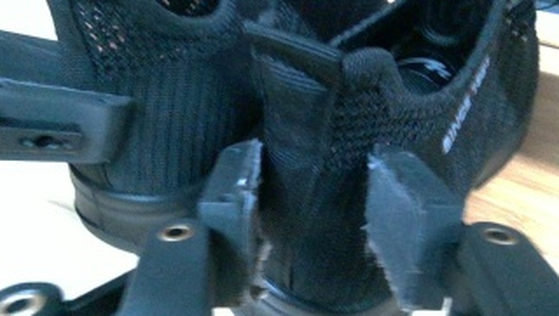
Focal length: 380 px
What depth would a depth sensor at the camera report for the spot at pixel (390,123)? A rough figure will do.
about 0.10 metres
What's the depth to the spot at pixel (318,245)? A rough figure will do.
about 0.10 metres
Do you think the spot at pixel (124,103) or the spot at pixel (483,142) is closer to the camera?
the spot at pixel (124,103)
